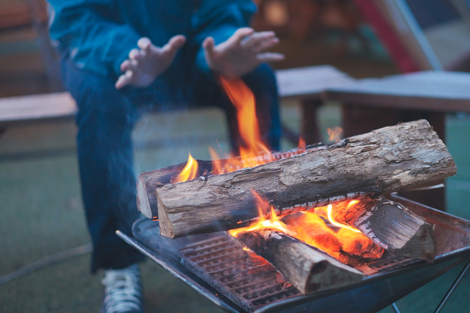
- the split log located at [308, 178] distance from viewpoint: 26.8 inches.
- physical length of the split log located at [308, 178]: 13.4 inches.
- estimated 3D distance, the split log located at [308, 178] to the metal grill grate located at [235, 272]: 5.9 inches.
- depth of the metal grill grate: 28.3 inches.
